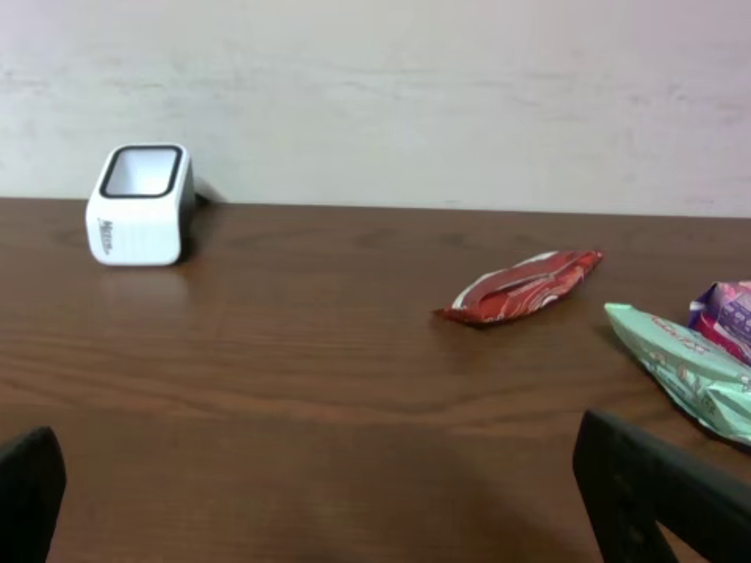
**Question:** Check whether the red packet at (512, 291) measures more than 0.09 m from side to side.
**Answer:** no

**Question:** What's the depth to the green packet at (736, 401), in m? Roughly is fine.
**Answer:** 0.27

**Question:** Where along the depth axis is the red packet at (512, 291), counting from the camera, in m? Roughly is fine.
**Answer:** 0.40

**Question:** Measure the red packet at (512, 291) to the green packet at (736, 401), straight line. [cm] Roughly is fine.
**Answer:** 16

